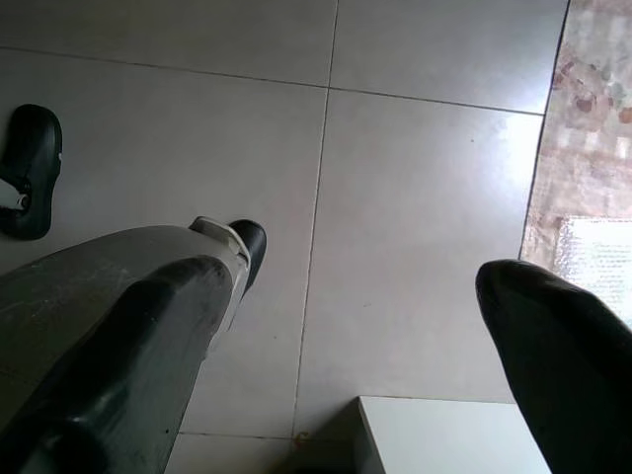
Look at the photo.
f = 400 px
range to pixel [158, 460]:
0.07 metres
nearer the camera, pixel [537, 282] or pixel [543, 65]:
pixel [537, 282]
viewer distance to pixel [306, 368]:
0.69 metres
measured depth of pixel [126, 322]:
0.06 metres
